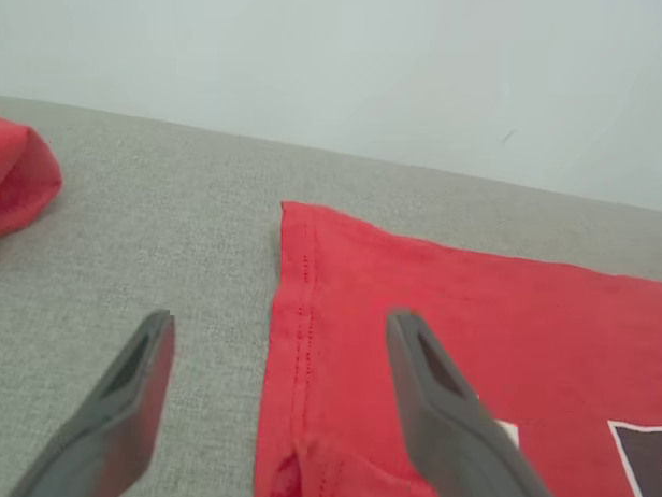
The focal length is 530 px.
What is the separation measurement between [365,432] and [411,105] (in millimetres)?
479

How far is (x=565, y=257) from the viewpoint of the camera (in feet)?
1.138

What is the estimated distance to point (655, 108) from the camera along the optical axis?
0.628 metres

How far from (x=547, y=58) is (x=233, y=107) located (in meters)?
0.337

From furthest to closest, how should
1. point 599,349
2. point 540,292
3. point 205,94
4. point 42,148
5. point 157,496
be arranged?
1. point 205,94
2. point 540,292
3. point 599,349
4. point 42,148
5. point 157,496

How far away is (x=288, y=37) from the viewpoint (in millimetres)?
564

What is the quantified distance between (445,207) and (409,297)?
0.430 ft

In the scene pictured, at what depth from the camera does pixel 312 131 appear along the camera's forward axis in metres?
0.610

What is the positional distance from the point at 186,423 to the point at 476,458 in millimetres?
132

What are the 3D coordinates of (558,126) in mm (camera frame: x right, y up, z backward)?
(252, 135, -630)

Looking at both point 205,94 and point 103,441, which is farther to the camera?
point 205,94

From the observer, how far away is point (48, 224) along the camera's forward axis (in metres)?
0.256

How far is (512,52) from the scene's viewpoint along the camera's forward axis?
0.589m

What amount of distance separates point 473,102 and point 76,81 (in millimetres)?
436

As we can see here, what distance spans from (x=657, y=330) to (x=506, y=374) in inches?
4.38

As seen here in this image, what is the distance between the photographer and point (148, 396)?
3.24 inches

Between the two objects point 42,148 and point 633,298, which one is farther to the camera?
point 633,298

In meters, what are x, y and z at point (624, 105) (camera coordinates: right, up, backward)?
(0.322, 0.155, -0.625)

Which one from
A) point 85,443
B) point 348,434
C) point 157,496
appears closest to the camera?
point 85,443

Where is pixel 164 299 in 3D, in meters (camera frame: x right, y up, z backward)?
(-0.074, -0.023, -0.225)

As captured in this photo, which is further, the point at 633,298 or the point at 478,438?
the point at 633,298

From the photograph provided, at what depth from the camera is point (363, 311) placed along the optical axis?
9.45 inches

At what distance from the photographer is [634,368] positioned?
0.259 metres
